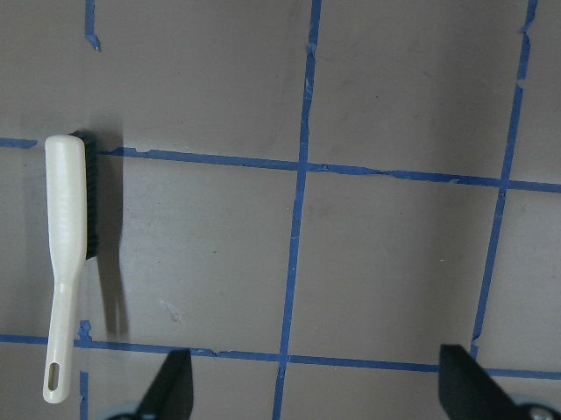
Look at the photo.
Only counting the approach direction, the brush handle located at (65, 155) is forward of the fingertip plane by 25.9 cm.
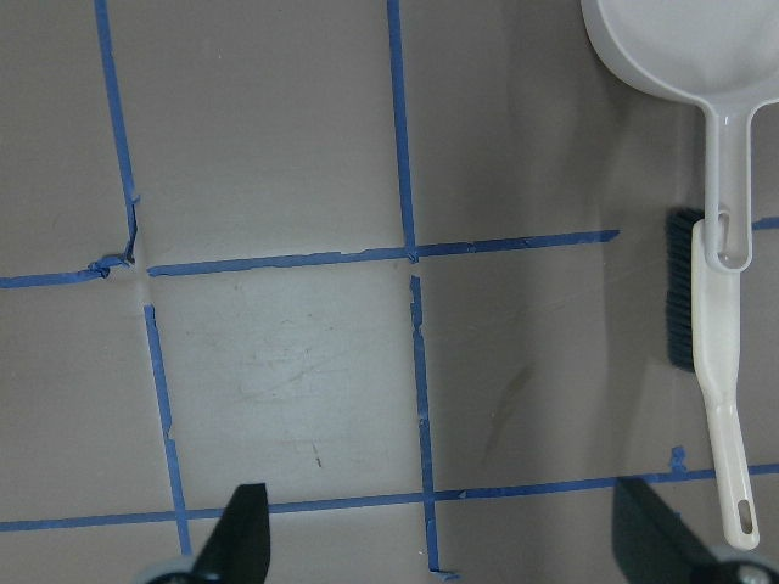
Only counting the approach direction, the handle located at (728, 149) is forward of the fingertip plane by 27.9 cm.
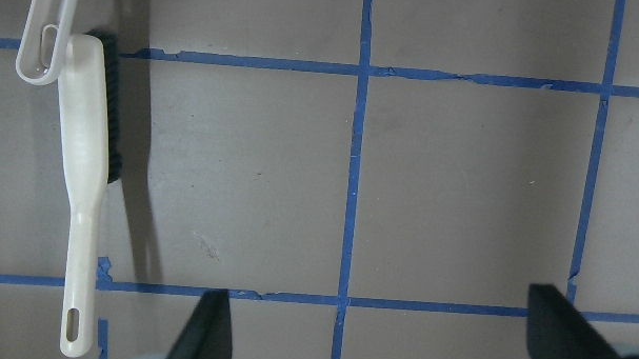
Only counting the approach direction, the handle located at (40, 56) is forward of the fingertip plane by 23.0 cm.
